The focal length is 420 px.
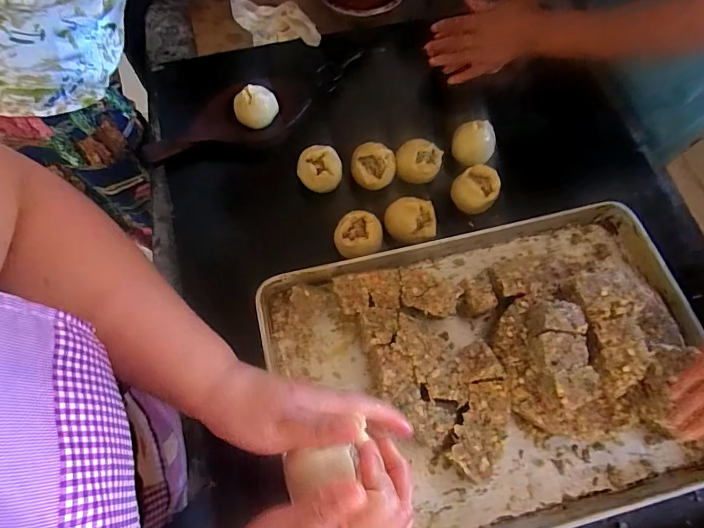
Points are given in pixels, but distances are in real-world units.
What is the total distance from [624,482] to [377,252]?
1.502ft

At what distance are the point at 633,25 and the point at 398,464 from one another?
68.0 centimetres

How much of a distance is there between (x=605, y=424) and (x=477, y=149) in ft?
1.490

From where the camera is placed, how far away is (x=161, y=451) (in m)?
0.375

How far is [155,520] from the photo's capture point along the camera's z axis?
335 mm

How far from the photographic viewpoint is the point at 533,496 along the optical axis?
1.827ft

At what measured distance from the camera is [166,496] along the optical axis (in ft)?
1.171

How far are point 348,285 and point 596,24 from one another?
0.529 m

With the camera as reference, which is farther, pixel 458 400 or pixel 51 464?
pixel 458 400

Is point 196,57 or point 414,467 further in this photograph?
point 196,57

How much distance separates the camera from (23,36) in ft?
1.761

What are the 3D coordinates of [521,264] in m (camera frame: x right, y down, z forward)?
(0.254, 0.001, 0.639)

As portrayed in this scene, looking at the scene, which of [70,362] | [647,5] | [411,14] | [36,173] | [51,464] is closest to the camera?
[51,464]

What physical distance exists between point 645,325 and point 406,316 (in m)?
0.335

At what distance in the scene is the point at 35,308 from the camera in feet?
0.710

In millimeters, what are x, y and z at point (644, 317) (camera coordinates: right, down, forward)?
(411, 75, 602)

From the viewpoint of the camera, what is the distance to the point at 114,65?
28.02 inches

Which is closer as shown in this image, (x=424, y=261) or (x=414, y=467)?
(x=414, y=467)

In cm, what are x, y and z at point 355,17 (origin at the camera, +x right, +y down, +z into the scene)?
(0.7, -49.9, 86.1)

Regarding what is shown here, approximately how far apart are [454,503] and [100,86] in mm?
825

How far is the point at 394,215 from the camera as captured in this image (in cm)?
66.1

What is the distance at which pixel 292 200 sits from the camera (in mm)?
792

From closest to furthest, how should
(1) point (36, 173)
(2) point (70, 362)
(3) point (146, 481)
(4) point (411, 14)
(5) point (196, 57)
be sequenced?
1. (2) point (70, 362)
2. (1) point (36, 173)
3. (3) point (146, 481)
4. (5) point (196, 57)
5. (4) point (411, 14)
